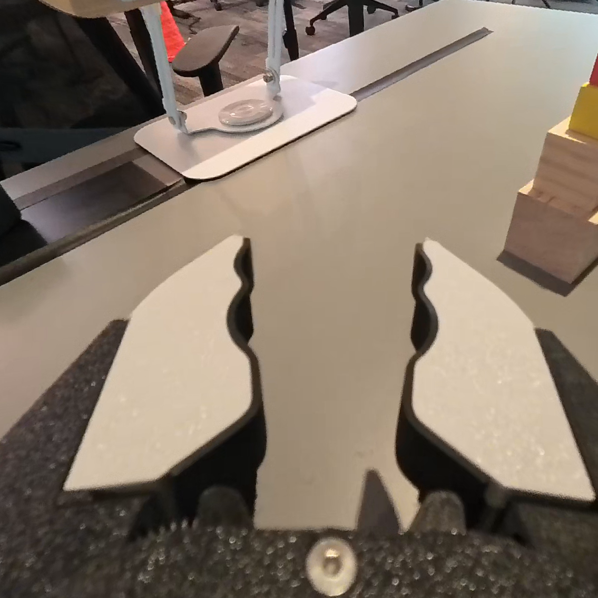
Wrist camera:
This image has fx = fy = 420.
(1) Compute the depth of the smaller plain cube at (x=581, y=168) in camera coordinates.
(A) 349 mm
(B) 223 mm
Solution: B
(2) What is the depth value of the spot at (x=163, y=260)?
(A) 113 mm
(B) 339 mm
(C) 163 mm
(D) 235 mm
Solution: B
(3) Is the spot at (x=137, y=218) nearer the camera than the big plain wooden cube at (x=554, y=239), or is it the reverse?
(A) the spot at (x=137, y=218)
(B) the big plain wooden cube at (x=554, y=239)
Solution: B
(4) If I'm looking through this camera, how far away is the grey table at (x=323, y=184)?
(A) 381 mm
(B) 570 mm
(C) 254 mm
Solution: A
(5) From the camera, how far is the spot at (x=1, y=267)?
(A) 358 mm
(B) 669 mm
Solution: A
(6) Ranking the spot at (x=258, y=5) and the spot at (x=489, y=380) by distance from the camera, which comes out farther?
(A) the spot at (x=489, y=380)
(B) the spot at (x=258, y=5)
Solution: B
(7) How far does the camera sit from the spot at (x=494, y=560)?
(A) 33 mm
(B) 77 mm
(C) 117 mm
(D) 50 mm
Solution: D
